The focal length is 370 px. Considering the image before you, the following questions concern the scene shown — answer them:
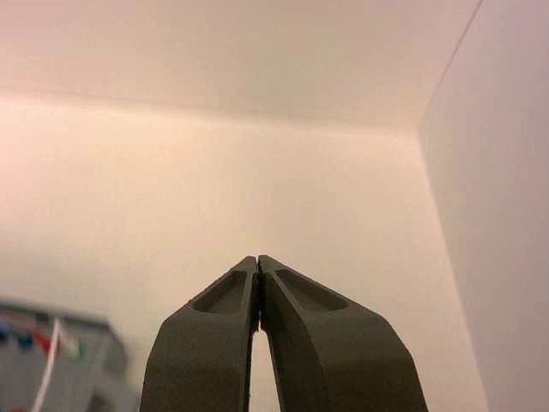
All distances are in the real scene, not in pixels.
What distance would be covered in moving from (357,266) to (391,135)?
0.860ft

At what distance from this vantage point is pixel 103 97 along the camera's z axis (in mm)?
593

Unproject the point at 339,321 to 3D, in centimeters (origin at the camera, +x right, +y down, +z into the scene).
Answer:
(1.4, 2.6, 8.4)

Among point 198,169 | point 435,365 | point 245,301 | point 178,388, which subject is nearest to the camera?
point 178,388

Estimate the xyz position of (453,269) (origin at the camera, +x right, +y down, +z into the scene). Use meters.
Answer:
(0.224, 0.080, 0.487)

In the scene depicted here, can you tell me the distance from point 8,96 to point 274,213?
504mm

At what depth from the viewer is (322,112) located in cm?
60.9

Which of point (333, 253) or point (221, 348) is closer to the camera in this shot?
point (221, 348)

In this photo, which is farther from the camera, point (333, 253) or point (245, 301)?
point (333, 253)

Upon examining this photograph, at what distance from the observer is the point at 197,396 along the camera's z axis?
68 millimetres

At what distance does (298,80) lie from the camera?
563 mm

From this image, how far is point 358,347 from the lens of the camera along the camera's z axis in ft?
0.244

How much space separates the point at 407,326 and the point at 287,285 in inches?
14.75

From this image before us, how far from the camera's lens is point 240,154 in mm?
561

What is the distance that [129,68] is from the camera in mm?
550

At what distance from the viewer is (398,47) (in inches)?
20.54

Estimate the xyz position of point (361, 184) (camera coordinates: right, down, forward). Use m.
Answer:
(0.126, -0.032, 0.554)

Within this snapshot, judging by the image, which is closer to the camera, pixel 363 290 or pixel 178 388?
pixel 178 388

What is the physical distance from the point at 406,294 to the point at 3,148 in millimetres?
606

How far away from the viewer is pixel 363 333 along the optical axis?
7.9cm

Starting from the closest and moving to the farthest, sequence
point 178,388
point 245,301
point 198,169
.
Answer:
point 178,388, point 245,301, point 198,169

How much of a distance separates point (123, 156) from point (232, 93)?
0.653 ft

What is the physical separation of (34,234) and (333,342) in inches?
19.01
